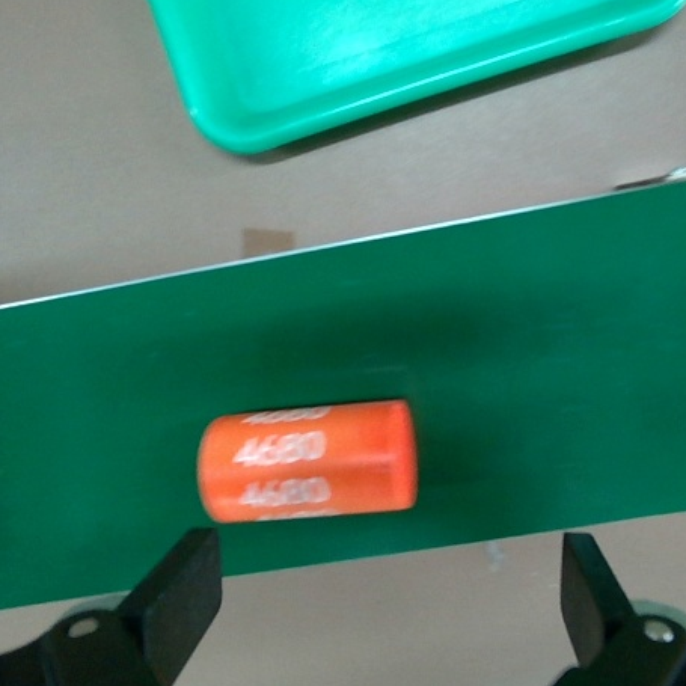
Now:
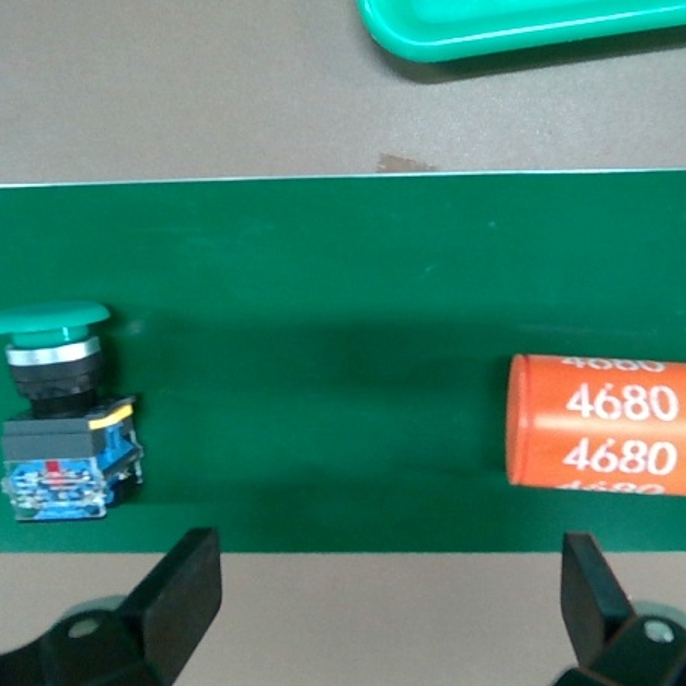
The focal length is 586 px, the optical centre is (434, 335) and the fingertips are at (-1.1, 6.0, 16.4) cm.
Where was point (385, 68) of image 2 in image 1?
[233, 157]
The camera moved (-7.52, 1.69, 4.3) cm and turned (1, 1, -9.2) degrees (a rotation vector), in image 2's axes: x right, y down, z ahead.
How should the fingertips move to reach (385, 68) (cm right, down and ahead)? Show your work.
Match in image 1: (233, 157)
Lens distortion: small
Without the rotation = (233, 157) rotated by (-1, -1, 9.2) degrees = (253, 137)
Disparity in x = 253 - 385 = -132 px
Pixels from centre = 253 - 434 = -181 px
Depth = (focal length * move right - pixels from centre * move ahead) / disparity = (586 * (-7.52) - (-181) * 4.3) / (-132) = (-4406.72 - (-778.3)) / (-132) = -3628.42 / (-132) = 27.5 cm
Right of the camera ≈ -2.4 cm
Down from the camera ≈ -12.7 cm
Offset = (right, down, depth) - fingertips = (-2.4, -12.7, 27.5) - (-1.1, 6.0, 16.4) = (-1.3, -18.7, 11.1) cm
Between the fingers? no
